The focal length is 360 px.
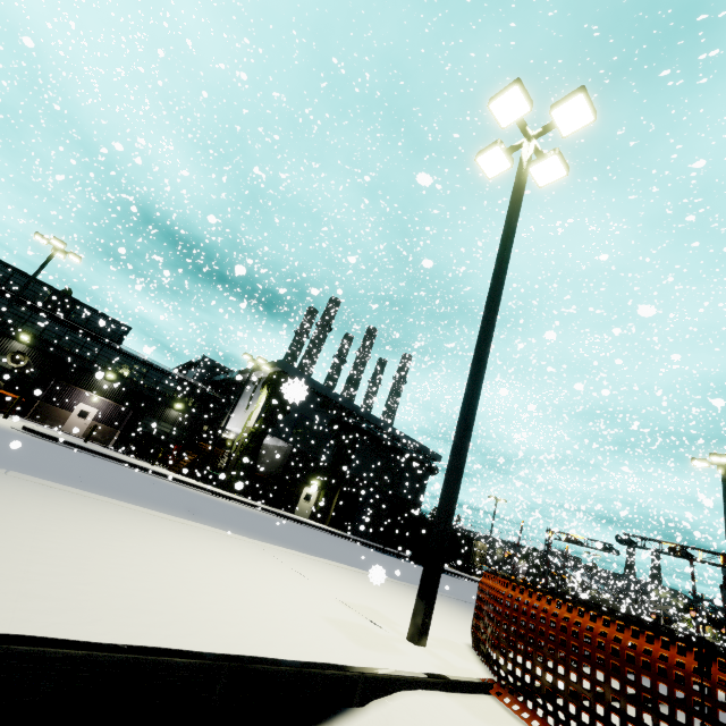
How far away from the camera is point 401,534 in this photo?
27.6 metres

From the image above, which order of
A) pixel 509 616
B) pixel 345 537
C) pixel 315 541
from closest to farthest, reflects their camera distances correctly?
pixel 509 616
pixel 315 541
pixel 345 537

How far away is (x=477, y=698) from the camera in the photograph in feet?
12.4

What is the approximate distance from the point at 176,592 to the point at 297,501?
95.5ft

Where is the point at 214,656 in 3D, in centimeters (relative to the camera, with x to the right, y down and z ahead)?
(-138, 273, 338)

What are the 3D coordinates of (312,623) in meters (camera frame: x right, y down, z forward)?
(-0.52, 2.70, 3.76)

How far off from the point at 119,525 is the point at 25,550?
2.10 metres

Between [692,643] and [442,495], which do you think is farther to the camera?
[442,495]

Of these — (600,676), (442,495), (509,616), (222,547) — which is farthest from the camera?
(600,676)

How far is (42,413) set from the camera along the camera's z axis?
29.2 meters

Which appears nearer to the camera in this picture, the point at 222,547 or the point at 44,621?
the point at 44,621

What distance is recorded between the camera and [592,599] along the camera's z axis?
6794 cm

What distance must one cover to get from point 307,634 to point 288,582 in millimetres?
1940

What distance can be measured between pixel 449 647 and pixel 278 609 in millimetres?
2598

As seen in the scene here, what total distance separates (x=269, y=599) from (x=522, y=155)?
30.3ft

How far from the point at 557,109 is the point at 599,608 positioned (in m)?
8.67

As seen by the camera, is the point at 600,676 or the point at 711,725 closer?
the point at 711,725

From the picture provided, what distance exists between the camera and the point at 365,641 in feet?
12.3

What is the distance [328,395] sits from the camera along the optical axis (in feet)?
105

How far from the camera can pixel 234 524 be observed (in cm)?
1184

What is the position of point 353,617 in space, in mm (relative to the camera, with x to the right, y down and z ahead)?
(-120, 3168, 4516)

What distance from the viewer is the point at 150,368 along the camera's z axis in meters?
32.7

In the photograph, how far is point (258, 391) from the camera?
3247 cm
